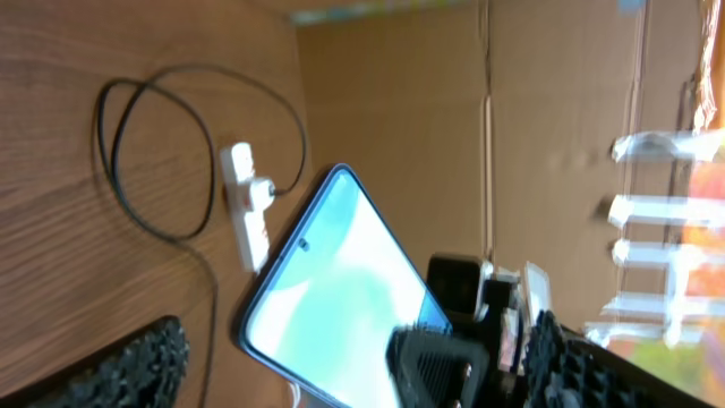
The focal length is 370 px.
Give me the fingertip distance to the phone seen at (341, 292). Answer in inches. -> 2.0 in
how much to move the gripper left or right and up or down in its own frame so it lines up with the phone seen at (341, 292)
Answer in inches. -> left: 0.3 in, then down: 0.9 in
